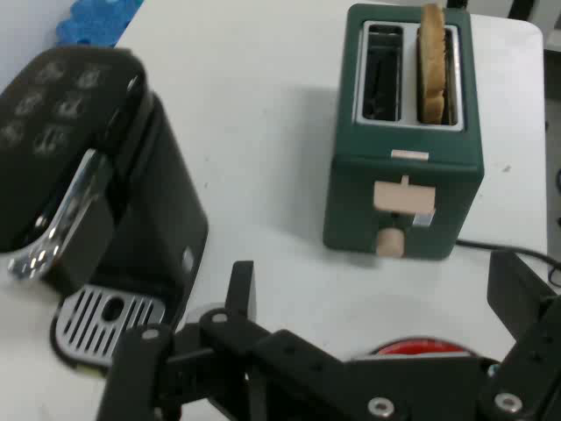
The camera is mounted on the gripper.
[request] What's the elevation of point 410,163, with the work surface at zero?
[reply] Approximately 156 mm.
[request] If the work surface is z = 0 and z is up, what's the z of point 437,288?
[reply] Approximately 0 mm.
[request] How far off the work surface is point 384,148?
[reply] Approximately 158 mm.
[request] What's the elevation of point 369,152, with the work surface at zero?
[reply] Approximately 158 mm.
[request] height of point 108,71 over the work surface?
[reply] Approximately 242 mm.
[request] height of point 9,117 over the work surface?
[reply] Approximately 242 mm.
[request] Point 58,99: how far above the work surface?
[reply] Approximately 242 mm.
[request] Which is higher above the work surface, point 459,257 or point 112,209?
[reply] Point 112,209.
